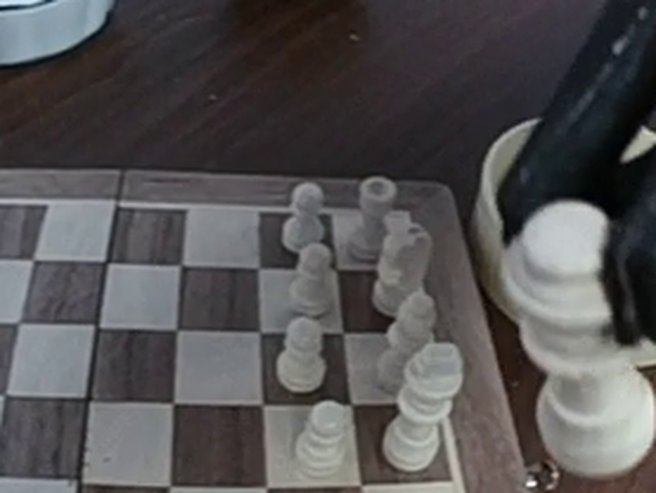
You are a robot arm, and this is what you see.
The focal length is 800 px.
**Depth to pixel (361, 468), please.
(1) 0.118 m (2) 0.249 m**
2

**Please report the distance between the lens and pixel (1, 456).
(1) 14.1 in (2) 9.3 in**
2

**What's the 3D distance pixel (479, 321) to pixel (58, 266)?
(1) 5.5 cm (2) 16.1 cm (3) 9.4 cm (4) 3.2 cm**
2

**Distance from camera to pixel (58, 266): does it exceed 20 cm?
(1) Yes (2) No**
1

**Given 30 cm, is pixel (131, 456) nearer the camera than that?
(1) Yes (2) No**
1

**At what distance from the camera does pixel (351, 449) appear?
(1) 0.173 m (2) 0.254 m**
2

